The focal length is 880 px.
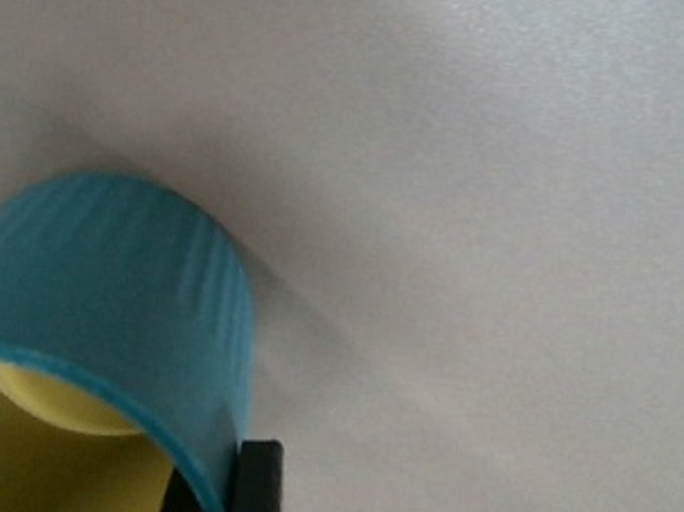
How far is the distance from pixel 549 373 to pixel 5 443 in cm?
13.6

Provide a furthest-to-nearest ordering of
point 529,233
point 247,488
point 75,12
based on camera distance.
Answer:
point 529,233 > point 75,12 > point 247,488

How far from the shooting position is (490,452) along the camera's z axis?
233 mm

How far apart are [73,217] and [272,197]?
0.163 feet

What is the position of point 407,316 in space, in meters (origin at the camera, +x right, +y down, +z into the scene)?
(0.016, 0.014, 0.217)

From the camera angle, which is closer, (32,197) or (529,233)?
(32,197)

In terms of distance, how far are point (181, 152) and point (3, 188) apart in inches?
1.73

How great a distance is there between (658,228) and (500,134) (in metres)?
0.045

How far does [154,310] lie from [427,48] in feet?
0.278

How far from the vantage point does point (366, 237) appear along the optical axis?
0.686ft

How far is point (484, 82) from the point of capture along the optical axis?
0.196m

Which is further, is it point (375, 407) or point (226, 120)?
point (375, 407)

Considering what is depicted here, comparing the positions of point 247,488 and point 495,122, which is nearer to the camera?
point 247,488

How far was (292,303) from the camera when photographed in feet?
0.707

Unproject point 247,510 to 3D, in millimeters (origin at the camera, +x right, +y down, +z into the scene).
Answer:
(-15, 39, 137)

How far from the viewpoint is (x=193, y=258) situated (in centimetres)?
18.3

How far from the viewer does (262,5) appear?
0.615ft

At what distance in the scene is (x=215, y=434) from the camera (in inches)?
5.86

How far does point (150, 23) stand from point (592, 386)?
0.139 m

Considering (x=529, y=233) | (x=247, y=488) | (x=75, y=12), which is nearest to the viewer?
(x=247, y=488)

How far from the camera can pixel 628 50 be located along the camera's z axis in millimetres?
194

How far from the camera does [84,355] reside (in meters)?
0.133

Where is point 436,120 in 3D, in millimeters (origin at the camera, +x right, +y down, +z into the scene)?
(21, -31, 199)
